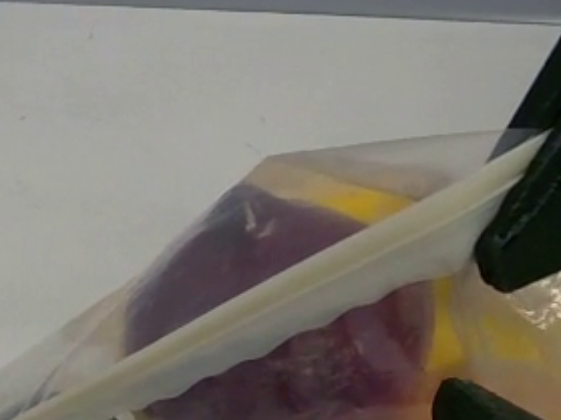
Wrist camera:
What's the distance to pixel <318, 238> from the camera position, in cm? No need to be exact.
15 cm or so.
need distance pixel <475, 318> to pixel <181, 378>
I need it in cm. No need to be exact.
I get 6 cm.
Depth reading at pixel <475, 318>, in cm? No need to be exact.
The depth is 16 cm.
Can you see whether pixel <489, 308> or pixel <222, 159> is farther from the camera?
Pixel <222, 159> sits farther back.
